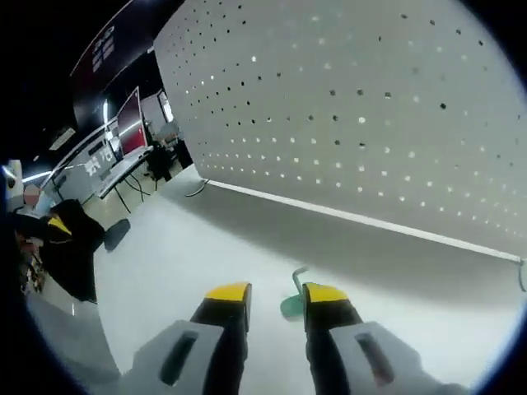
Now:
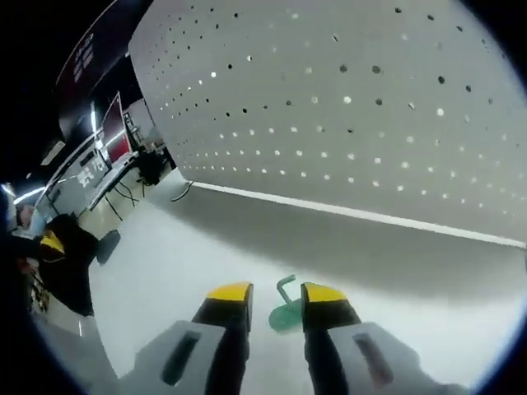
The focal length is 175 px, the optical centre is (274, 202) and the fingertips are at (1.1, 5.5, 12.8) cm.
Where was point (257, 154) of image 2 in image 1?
[277, 159]
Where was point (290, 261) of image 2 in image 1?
[299, 257]
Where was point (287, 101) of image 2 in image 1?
[310, 116]
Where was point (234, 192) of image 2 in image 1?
[249, 192]
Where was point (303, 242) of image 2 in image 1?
[311, 241]
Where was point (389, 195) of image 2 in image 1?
[391, 204]
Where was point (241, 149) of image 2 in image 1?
[262, 154]
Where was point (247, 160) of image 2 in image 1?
[266, 164]
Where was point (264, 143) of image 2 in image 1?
[283, 150]
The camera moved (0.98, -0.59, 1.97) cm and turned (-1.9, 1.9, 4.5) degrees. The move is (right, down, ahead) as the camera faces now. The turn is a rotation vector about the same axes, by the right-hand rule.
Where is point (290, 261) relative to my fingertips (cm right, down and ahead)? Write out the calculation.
Same point in image 1: (299, 257)
Lens distortion: small
With the camera's turn undone = (299, 257) rotated by (1.9, -1.9, -4.5) degrees = (297, 249)
Parallax in y = 249 - 261 = -12 px
Pixels from centre = 249 - 202 = 47 px
Depth = (focal length * move down - pixels from centre * move ahead) / parallax = (175 * (-0.59) - 47 * 1.97) / (-12) = (-103.25 - 92.59) / (-12) = -195.84 / (-12) = 16.3 cm
Right of the camera: about 1.5 cm
Down from the camera: about 5.8 cm
From the fingertips = (right, down, depth) - fingertips = (1.5, 5.8, 16.3) - (1.1, 5.5, 12.8) = (0.4, 0.3, 3.5) cm
Between the fingers? no
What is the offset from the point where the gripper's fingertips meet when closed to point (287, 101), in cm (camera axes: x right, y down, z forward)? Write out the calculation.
Same point in image 1: (310, 116)
Lens distortion: significant, but it mostly cancels in the depth
With the camera's turn undone = (310, 116) rotated by (1.9, -1.9, -4.5) degrees = (297, 107)
Parallax in x = 297 - 287 = 10 px
Pixels from centre = 297 - 274 = 23 px
Depth = (focal length * move right - pixels from centre * move ahead) / parallax = (175 * 0.98 - 23 * 1.97) / 10 = (171.5 - 45.31) / 10 = 126.19 / 10 = 12.6 cm
Right of the camera: about 1.1 cm
Down from the camera: about -8.2 cm
From the fingertips = (right, down, depth) - fingertips = (1.1, -8.2, 12.6) - (1.1, 5.5, 12.8) = (0.0, -13.7, -0.2) cm
Between the fingers? no
